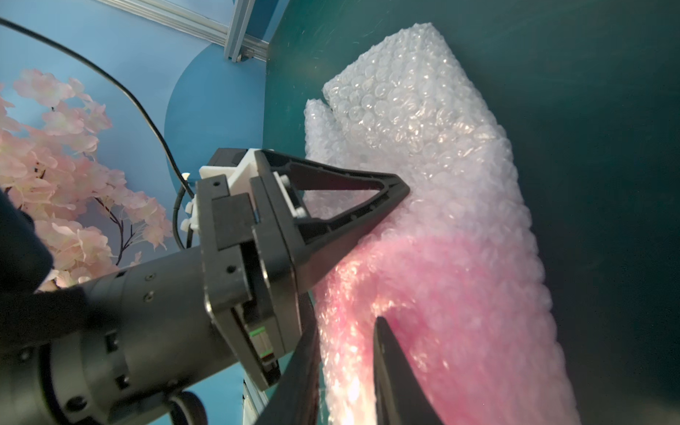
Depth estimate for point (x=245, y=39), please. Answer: It's roughly 59.2 centimetres from the lens.
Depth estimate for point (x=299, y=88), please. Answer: It's roughly 41.1 centimetres from the lens.
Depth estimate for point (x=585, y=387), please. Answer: It's roughly 10.7 centimetres from the lens.
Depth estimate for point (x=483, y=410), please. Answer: It's roughly 9.1 centimetres from the lens.
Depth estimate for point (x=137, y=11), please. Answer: It's roughly 50.1 centimetres from the lens.
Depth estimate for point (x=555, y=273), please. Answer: It's roughly 11.7 centimetres from the lens.
